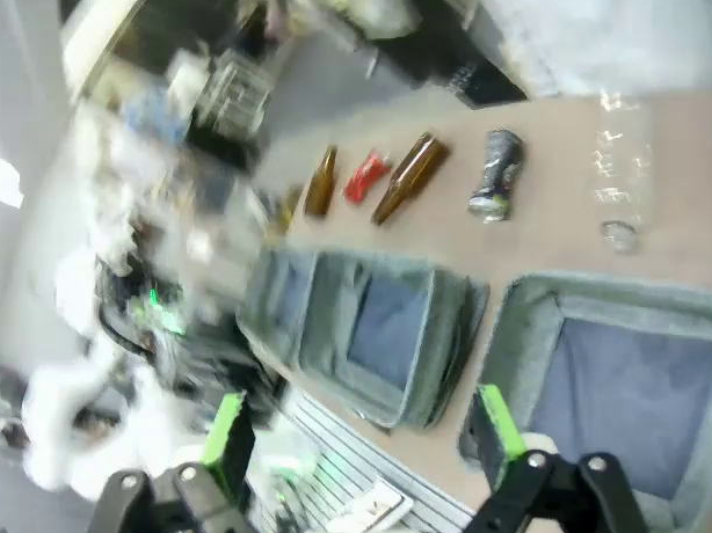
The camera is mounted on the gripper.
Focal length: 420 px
Okay, the spot at pixel (438,52) versus the Can basket at (528,307): which one's closer to the camera?
=> The Can basket at (528,307), I think.
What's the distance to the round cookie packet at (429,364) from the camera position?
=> I can't see the round cookie packet here.
